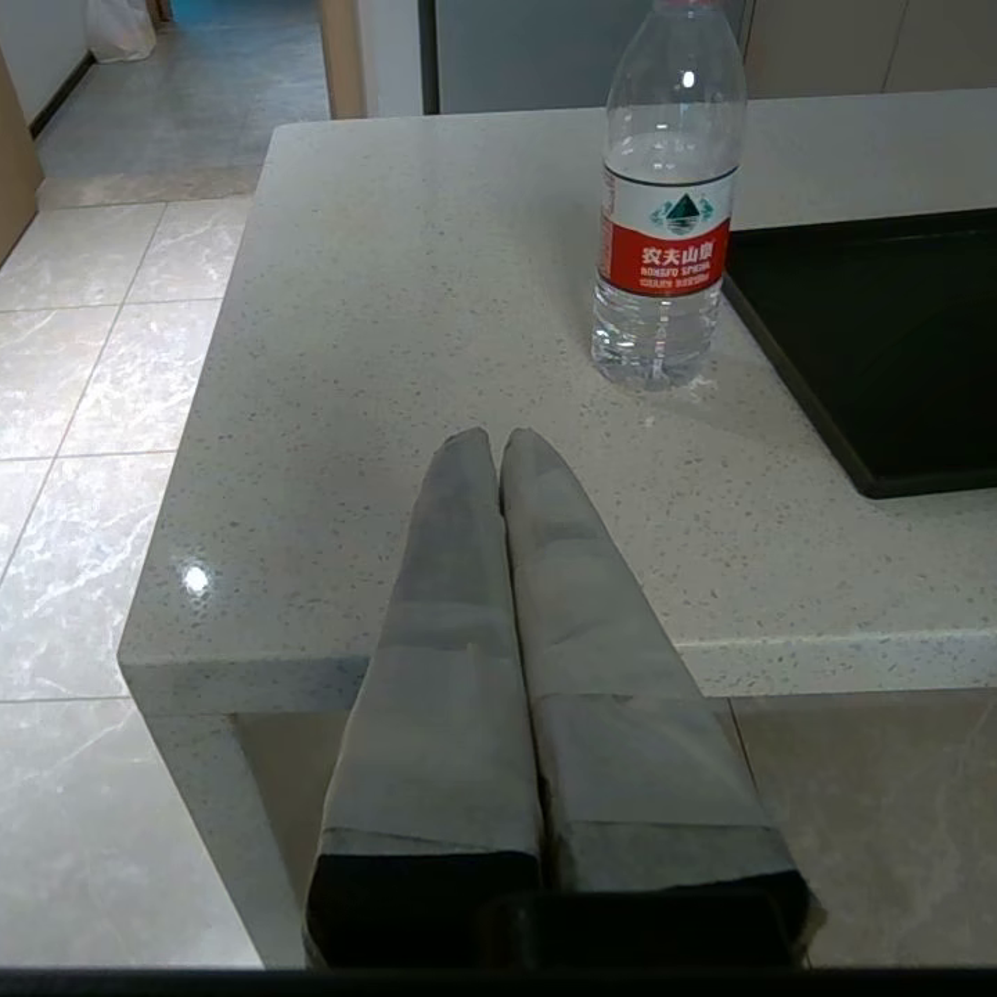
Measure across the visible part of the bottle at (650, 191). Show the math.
True span ≈ 6.0 cm
Endpoints: (606, 189), (730, 197)
Apparent span = √((730 - 606)² + (197 - 189)²) = 124 px
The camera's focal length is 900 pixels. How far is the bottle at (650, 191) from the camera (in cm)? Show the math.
Depth = focal length · true span / apparent span = 900 · 6.0 / 124 = 43.5 cm
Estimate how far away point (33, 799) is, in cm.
130.6
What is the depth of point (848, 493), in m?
0.446
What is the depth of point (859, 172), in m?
0.713
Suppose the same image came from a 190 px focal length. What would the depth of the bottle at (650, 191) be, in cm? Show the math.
Depth = focal length · true span / apparent span = 190 · 6.0 / 124 = 9.2 cm
